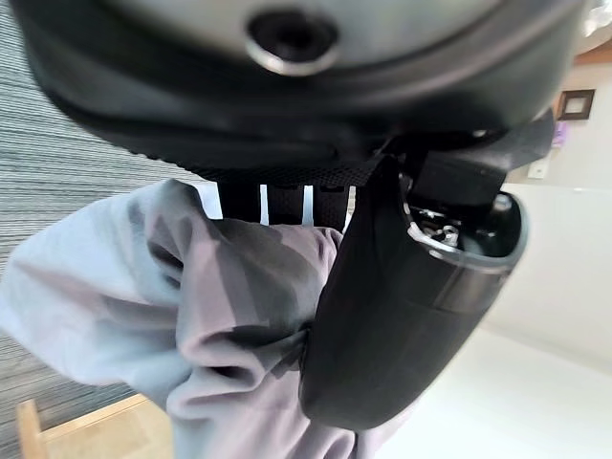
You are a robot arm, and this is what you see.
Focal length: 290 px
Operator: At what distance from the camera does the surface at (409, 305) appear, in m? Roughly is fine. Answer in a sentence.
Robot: Seen from the camera, the surface at (409, 305) lies at a depth of 0.07 m.
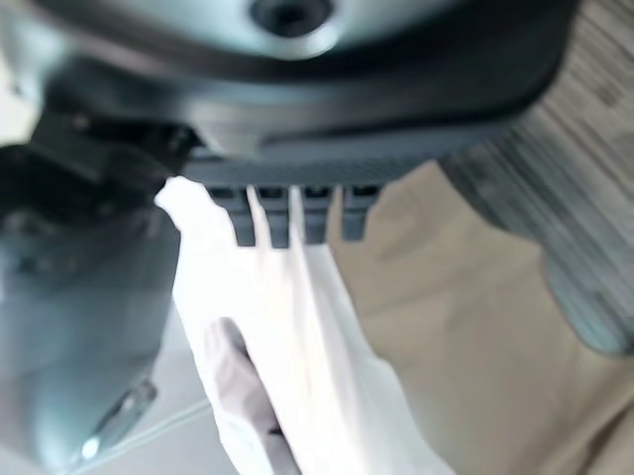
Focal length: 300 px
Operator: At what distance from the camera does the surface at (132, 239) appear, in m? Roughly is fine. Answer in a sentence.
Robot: Seen from the camera, the surface at (132, 239) lies at a depth of 0.07 m.
